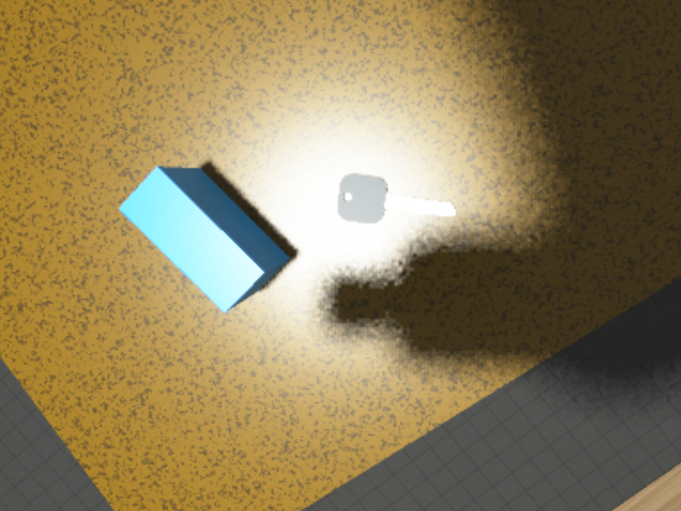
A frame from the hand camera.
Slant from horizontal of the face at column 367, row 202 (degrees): 0
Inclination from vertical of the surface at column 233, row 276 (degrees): 90
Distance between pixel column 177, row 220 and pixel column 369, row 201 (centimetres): 9.4
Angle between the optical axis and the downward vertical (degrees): 9
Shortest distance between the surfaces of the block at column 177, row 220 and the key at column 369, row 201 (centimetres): 3.3
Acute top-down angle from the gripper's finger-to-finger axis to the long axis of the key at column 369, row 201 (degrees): 8
